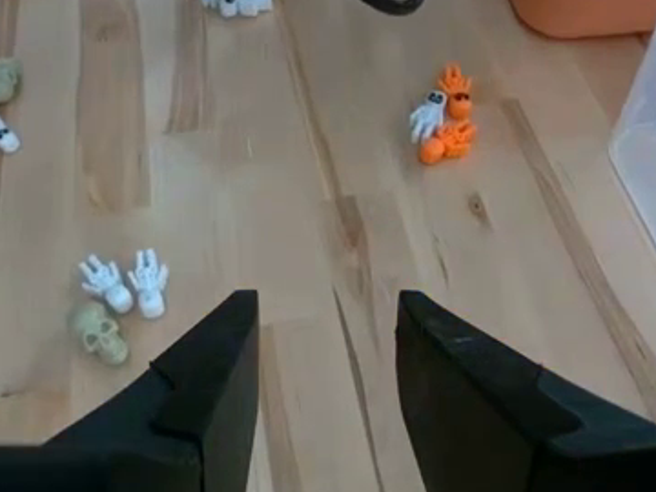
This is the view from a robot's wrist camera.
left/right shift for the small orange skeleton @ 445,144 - right by 77 millimetres
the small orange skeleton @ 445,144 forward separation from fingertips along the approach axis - 221 millimetres
